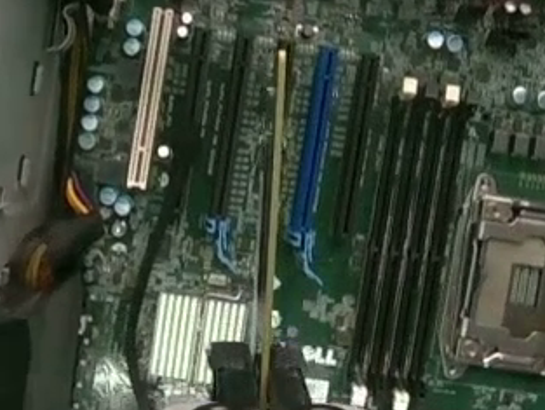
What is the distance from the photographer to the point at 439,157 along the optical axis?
1.134 feet

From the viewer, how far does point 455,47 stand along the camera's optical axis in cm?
33.6

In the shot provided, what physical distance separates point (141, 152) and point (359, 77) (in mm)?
111

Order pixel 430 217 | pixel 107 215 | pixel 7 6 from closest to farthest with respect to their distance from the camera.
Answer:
pixel 7 6 < pixel 107 215 < pixel 430 217

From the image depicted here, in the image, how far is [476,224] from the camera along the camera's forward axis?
349 mm

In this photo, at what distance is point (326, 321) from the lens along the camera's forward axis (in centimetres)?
35.0

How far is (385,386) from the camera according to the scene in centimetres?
35.0

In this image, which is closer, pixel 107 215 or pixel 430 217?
pixel 107 215

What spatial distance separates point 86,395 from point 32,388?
11.4 cm

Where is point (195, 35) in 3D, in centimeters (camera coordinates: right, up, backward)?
(-3.7, 8.1, -32.1)

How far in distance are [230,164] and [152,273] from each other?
2.62 inches

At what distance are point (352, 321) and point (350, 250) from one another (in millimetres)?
36

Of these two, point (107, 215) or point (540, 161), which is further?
point (540, 161)

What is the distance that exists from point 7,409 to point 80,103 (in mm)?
155

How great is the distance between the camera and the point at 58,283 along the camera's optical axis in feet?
0.907

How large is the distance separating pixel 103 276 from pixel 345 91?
151 mm

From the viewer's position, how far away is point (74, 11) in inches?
11.22

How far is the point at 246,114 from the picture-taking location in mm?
338

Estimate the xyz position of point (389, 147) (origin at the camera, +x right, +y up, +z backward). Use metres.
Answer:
(0.057, 0.029, -0.341)

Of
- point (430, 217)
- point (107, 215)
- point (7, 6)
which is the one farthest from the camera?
point (430, 217)

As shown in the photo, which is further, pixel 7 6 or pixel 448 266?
pixel 448 266

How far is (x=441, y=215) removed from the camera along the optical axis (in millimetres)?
348

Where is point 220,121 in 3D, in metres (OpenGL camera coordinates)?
(-0.026, 0.041, -0.335)
